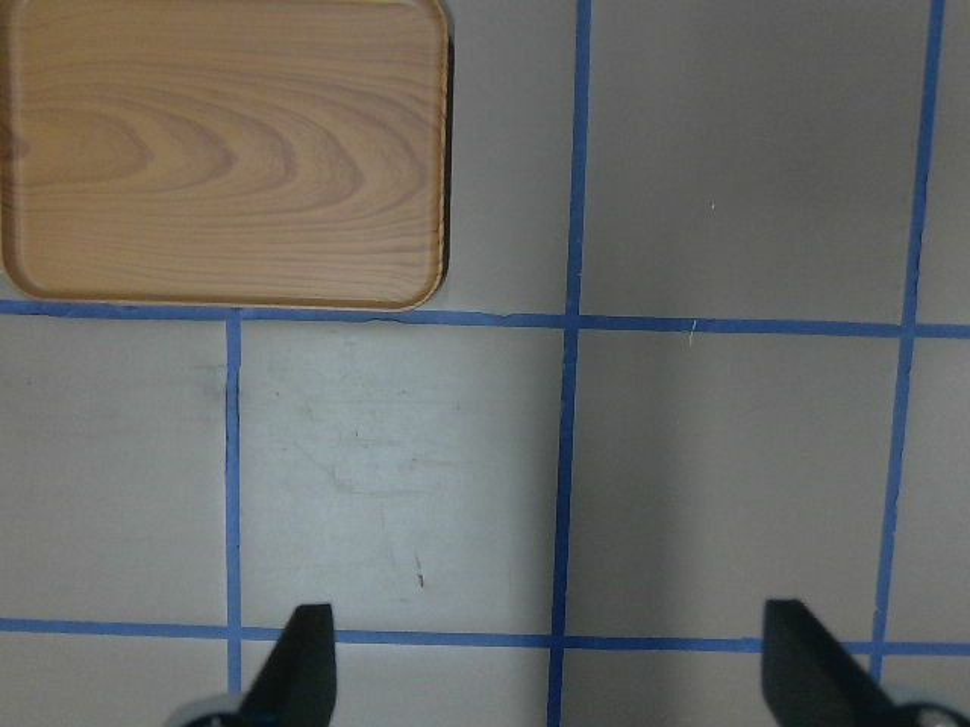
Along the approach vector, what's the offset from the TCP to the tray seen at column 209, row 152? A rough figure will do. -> 35cm.
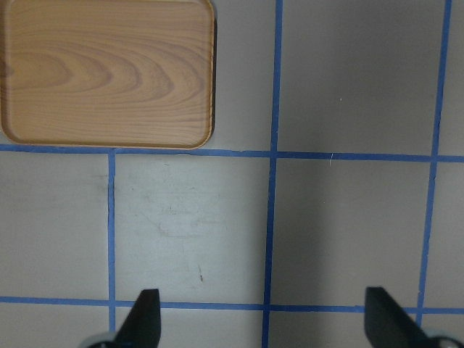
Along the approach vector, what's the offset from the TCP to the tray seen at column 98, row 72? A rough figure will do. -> 35cm.
